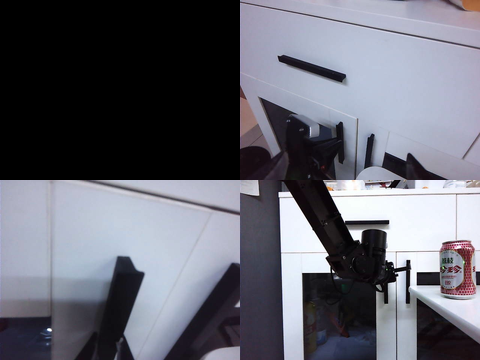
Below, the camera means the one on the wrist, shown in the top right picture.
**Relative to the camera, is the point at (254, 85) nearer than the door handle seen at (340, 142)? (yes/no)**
no

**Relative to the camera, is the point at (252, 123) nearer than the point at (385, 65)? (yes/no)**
no

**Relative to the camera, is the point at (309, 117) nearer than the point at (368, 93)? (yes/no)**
no

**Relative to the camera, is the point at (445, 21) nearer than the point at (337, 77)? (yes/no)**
yes

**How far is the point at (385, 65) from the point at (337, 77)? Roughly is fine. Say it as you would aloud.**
nine centimetres

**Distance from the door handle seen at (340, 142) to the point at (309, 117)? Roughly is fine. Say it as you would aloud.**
eleven centimetres

